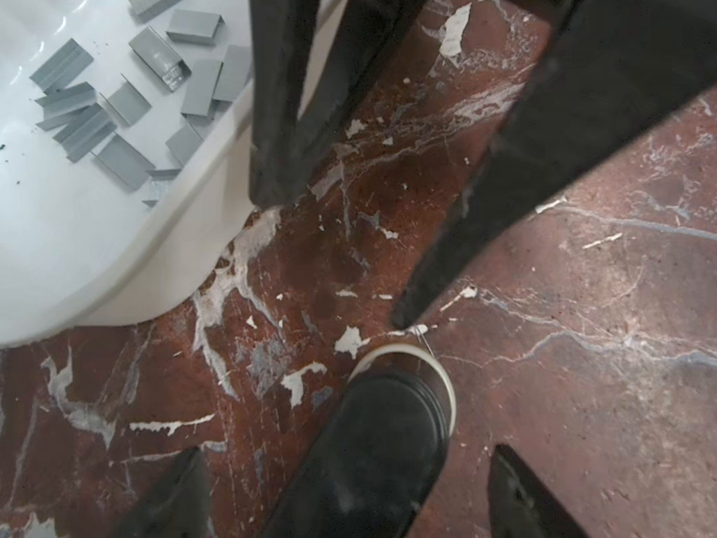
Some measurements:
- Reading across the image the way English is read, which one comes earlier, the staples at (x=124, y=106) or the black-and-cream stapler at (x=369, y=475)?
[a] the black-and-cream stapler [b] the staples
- [b]
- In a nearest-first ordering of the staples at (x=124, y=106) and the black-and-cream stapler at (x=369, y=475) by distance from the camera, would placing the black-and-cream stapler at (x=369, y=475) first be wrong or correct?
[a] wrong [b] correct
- [b]
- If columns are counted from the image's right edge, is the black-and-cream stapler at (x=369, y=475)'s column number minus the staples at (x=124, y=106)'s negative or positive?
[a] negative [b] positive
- [a]
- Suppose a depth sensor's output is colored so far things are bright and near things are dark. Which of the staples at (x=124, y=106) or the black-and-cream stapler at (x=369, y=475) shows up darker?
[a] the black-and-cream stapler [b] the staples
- [a]
